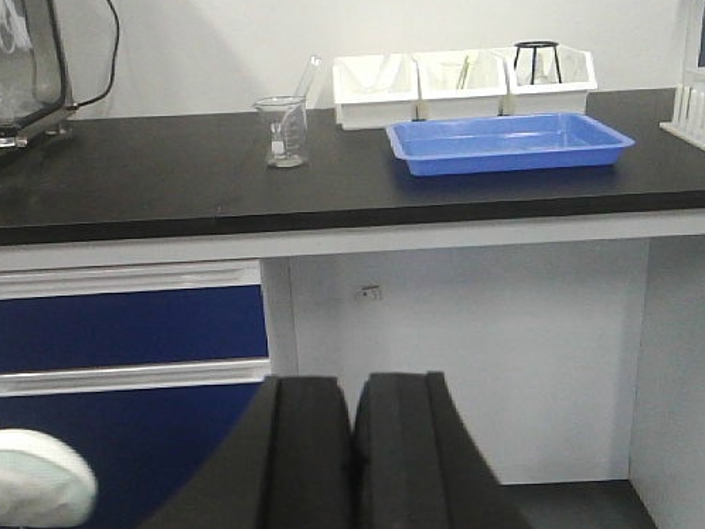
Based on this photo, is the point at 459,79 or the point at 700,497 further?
the point at 459,79

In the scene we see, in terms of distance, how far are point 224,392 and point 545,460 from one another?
30.64 inches

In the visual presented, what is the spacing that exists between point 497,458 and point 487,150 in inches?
26.54

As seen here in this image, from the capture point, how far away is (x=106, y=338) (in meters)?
0.93

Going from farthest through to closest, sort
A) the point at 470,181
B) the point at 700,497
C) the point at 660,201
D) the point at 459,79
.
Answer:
the point at 459,79 > the point at 700,497 > the point at 470,181 > the point at 660,201

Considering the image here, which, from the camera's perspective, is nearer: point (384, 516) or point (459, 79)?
point (384, 516)

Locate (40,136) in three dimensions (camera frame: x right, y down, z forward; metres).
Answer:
(-0.606, -0.249, 1.360)

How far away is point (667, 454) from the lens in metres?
1.27

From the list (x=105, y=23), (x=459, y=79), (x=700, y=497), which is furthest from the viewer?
(x=105, y=23)

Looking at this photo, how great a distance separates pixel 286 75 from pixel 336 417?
1479 millimetres

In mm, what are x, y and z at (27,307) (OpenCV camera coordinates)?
(-423, 56, 917)

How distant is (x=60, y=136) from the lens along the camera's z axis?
1371 millimetres

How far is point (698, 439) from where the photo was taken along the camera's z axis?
114.6cm

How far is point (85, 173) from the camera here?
3.566 feet

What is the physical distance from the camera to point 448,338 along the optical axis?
1.34 metres

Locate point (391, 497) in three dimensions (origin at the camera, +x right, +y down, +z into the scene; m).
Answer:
(0.005, 0.027, 0.083)

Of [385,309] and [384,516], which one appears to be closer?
[384,516]

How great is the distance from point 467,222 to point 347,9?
30.74 inches

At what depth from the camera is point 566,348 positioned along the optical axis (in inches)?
53.12

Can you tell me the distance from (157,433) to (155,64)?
0.86m

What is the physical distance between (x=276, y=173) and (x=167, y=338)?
0.28m

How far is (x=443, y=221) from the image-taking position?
0.86 metres

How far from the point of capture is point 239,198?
3.021 feet
